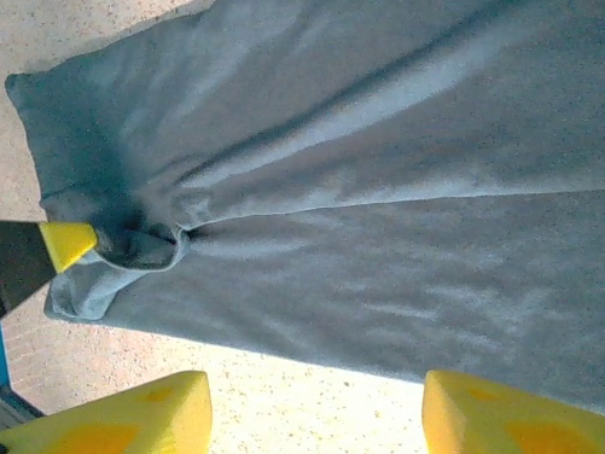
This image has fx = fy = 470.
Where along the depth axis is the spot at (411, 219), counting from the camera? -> Around 23.5 cm.
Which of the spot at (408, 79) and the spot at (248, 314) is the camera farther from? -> The spot at (248, 314) lies farther out.
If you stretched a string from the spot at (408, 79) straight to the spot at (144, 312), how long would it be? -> Roughly 29.3 cm.
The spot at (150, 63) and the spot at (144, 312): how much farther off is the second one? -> By about 6.7 cm.
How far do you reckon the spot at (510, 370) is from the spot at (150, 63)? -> 29.8 cm
